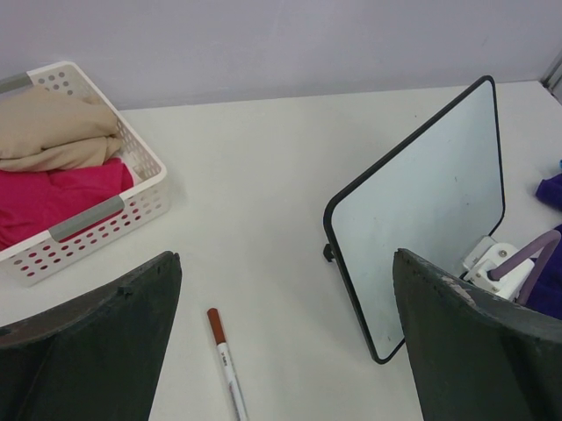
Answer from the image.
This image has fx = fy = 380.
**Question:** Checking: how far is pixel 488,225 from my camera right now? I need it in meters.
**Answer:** 0.494 m, roughly.

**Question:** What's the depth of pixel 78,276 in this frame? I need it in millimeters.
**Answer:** Its depth is about 460 mm.

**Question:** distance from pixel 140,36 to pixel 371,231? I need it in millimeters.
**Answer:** Somewhere around 461 mm.

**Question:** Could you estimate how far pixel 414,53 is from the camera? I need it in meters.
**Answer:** 0.693 m.

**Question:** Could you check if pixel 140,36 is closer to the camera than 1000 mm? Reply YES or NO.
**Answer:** YES

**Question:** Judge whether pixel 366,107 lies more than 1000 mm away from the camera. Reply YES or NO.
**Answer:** NO

